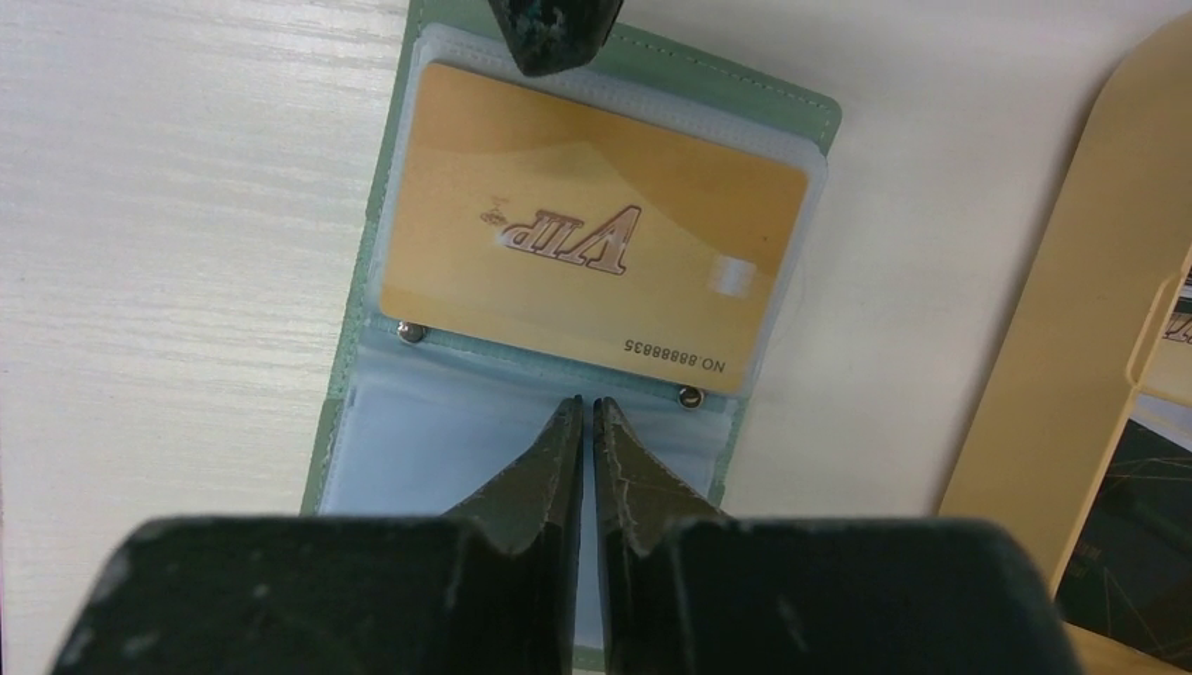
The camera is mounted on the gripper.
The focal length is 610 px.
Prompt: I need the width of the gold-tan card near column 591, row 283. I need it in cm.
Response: around 5.3 centimetres

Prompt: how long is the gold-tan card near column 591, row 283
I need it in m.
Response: around 0.085 metres

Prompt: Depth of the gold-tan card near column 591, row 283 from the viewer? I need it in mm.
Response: around 135 millimetres

